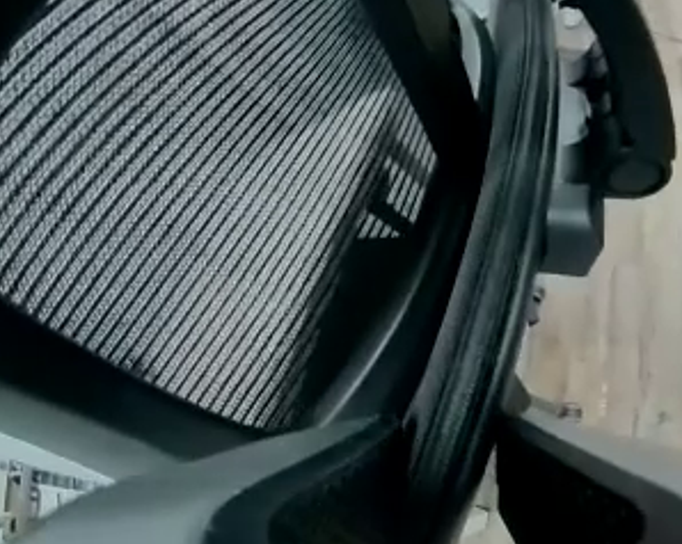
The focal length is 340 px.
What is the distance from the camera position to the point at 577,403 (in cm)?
70.9

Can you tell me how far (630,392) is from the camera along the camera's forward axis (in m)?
0.629

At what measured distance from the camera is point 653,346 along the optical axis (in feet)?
2.035

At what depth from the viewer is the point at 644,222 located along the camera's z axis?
0.685 meters

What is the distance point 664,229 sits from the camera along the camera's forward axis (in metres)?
0.639

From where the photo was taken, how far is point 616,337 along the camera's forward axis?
67.6 centimetres

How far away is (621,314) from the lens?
26.69 inches
